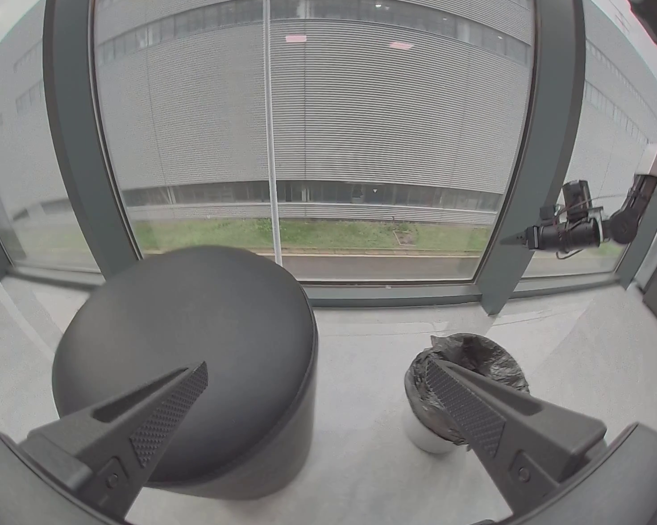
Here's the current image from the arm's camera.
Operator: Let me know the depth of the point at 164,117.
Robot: Close to 0.517 m.
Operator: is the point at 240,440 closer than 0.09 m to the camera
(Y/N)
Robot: N
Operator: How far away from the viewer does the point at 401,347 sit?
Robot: Roughly 0.722 m.
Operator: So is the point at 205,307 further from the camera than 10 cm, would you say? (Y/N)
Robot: Y
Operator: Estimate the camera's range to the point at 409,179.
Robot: That's 0.685 m.
